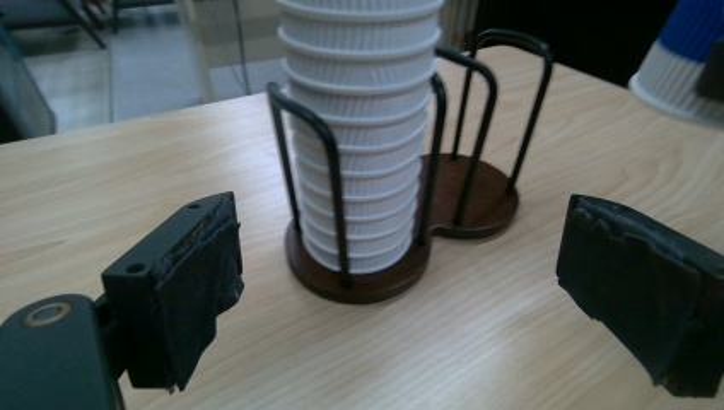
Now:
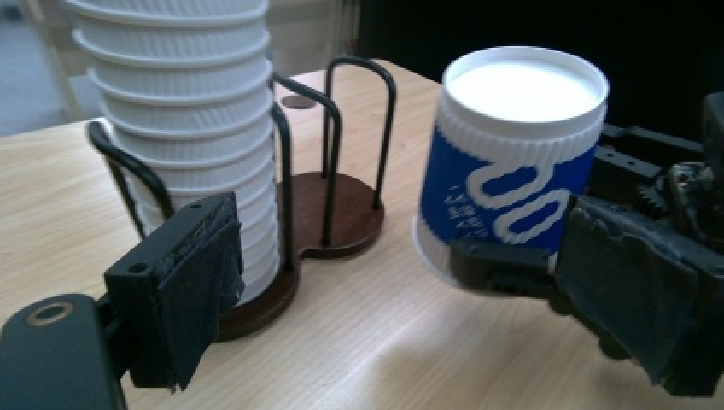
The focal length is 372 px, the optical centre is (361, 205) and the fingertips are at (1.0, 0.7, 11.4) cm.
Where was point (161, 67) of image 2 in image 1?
[351, 21]
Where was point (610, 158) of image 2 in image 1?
out of view
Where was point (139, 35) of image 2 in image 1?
out of view
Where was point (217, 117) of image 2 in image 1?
[391, 74]
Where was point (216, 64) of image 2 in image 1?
[400, 18]
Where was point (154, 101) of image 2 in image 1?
[337, 55]
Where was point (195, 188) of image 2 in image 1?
[358, 146]
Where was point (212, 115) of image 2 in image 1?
[387, 72]
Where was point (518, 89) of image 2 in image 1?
out of view
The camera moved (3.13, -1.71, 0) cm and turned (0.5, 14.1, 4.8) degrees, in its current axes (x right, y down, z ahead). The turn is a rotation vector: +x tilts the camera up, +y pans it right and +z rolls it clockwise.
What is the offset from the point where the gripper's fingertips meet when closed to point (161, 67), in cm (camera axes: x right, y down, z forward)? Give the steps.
Match in image 1: (351, 21)
Lens distortion: small
Corrected for the turn = (351, 21) rotated by (-0.5, -14.1, -4.8) degrees = (241, 23)
Disparity in x = 241 - 161 = 80 px
Pixels from centre = 241 - 361 = -120 px
Depth = (focal length * move right - pixels from centre * move ahead) / disparity = (372 * 3.13 - (-120) * 0) / 80 = (1164.36 - 0) / 80 = 1164.36 / 80 = 14.6 cm
Right of the camera = (x - centre x) * depth / focal length = (161 - 361) * 14.6 / 372 = -7.8 cm
Down from the camera = (y - centre y) * depth / focal length = (67 - 205) * 14.6 / 372 = -5.4 cm
Offset = (right, down, depth) - fingertips = (-7.8, -5.4, 14.6) - (1.0, 0.7, 11.4) = (-8.8, -6.1, 3.2) cm
Between the fingers? no
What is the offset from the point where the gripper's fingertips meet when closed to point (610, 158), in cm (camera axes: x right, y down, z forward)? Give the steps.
Match in image 1: out of view, so can't triangulate
Depth by eye ≈ 18.1 cm
Right of the camera = (x - centre x) * depth / focal length = (610 - 361) * 18.1 / 372 = 12.1 cm
Down from the camera = (y - centre y) * depth / focal length = (158 - 205) * 18.1 / 372 = -2.3 cm
Offset = (right, down, depth) - fingertips = (12.1, -2.3, 18.1) - (1.0, 0.7, 11.4) = (11.1, -3.0, 6.7) cm
Between the fingers? no
